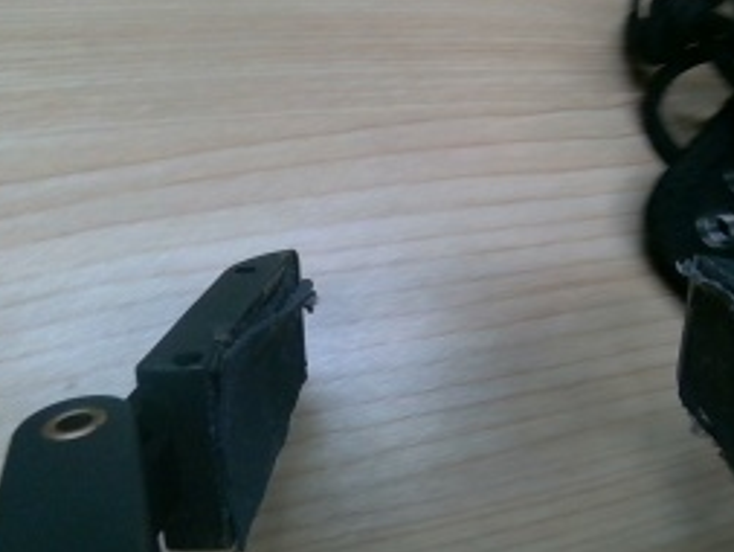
The depth of the spot at pixel (126,321) is 12.4 centimetres.
From the look of it, the spot at pixel (340,222) is 13.7 centimetres from the camera.
The spot at pixel (494,361) sits 12.4 centimetres from the camera.
In the real scene, the spot at pixel (44,309) and the spot at pixel (456,280) are separated by 8.0 centimetres, point to point.
From where the picture was taken, the spot at pixel (456,280) is about 13.1 centimetres away.
The real-world distance between the spot at pixel (494,361) and the spot at pixel (256,152) is approximately 7.0 centimetres.
